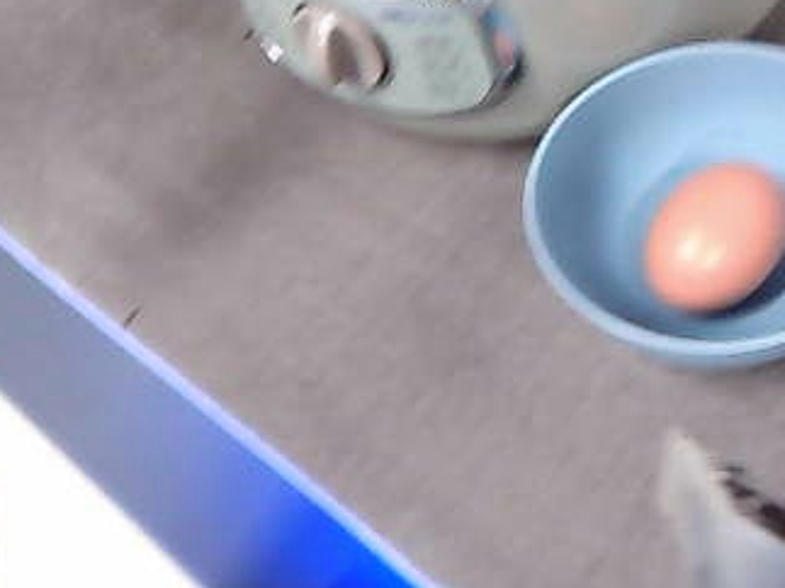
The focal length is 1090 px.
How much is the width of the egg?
around 4.3 centimetres

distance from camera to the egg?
around 37.0 centimetres

